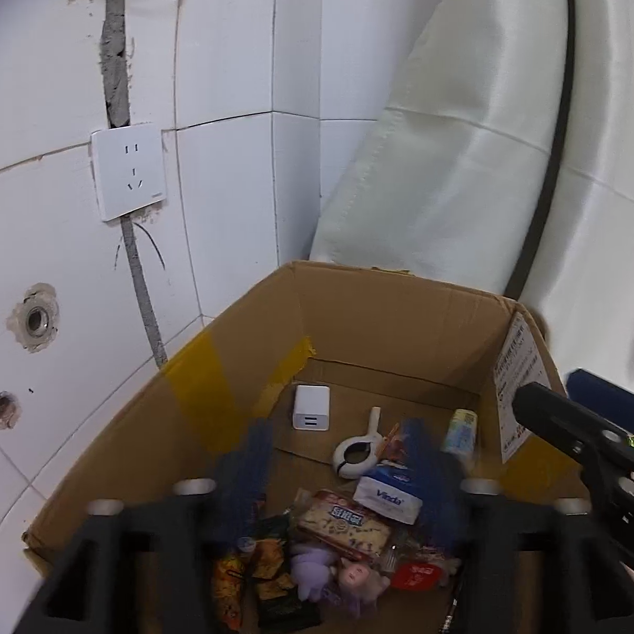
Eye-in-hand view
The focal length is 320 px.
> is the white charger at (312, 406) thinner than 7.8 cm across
Yes
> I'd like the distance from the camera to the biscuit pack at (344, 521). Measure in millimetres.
The z-distance from the camera to the biscuit pack at (344, 521) is 219 mm.
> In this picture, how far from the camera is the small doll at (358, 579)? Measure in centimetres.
The range from the camera to the small doll at (358, 579) is 18.8 cm.
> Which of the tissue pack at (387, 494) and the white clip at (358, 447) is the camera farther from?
Comparing the white clip at (358, 447) and the tissue pack at (387, 494), the more distant object is the white clip.
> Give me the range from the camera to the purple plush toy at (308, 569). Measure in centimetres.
From the lens, the purple plush toy at (308, 569) is about 19.5 cm away.
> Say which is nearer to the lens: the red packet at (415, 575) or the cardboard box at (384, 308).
Measured from the camera, the closer of the red packet at (415, 575) and the cardboard box at (384, 308) is the red packet.
